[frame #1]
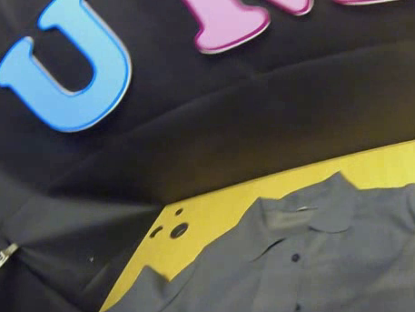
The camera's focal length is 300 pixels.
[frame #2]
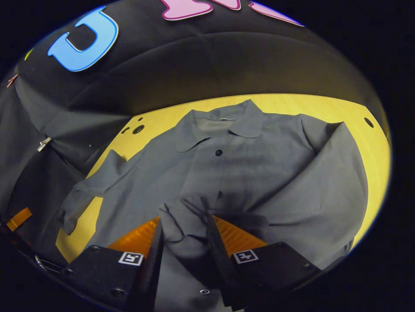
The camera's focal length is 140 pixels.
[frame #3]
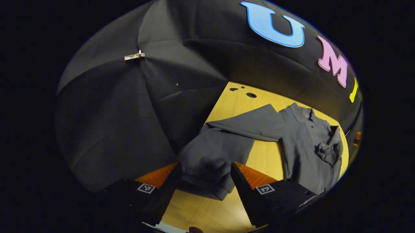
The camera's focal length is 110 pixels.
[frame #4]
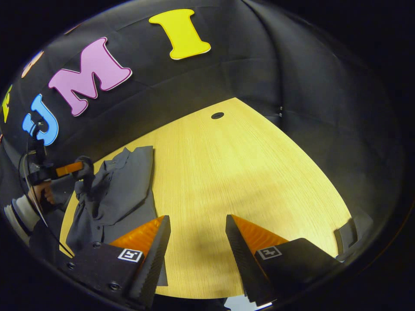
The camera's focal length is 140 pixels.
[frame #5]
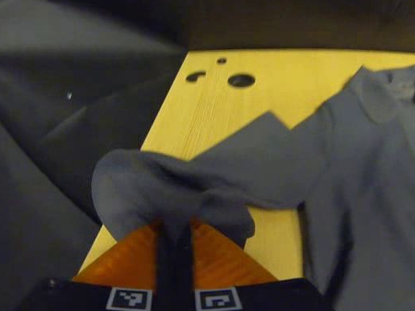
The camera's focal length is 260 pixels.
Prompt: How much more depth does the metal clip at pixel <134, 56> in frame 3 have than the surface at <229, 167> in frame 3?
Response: Roughly 0.107 m.

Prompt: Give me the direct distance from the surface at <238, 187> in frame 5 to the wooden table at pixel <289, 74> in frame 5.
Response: ~0.319 m

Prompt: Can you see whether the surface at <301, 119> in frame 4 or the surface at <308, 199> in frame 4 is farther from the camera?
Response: the surface at <301, 119> in frame 4

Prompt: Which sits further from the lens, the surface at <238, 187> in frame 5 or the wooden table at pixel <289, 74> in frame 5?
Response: Probably the wooden table at pixel <289, 74> in frame 5.

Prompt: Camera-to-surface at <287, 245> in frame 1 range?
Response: Roughly 0.429 m.

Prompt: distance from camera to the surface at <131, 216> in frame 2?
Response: About 0.200 m from the camera.

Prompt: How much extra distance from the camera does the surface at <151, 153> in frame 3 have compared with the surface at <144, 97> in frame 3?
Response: The gap is 0.089 m.

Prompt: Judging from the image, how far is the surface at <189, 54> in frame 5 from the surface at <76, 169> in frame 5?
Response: Approximately 0.442 m.

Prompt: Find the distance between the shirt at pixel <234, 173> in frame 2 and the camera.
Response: Close to 0.233 m.

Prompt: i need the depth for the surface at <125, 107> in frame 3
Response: Depth: 0.340 m.

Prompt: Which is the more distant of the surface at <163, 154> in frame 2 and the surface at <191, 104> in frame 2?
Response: The surface at <191, 104> in frame 2 is more distant.

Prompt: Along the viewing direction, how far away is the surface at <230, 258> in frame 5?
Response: Estimated at 0.109 m.

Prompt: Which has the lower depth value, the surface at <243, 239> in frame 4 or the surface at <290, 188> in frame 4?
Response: That would be the surface at <243, 239> in frame 4.

